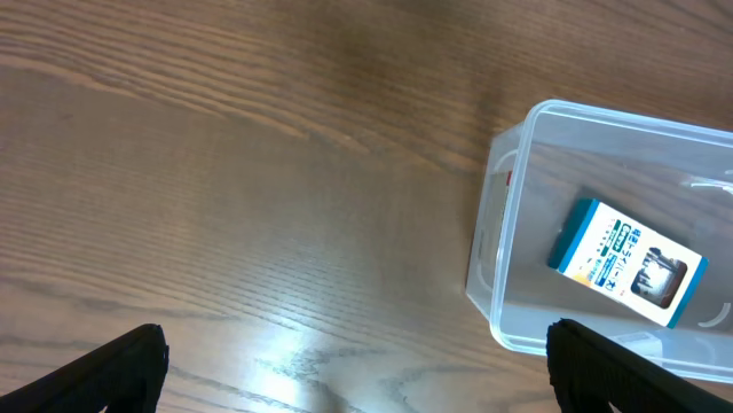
With respect to the gripper, is the container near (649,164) located on the left or on the right? Tell me briefly.
Answer: Right, as far as I can tell.
What's the z-distance of the container from the camera? (in inches) Answer in a sentence.
Answer: The container sits about 14.9 in away.
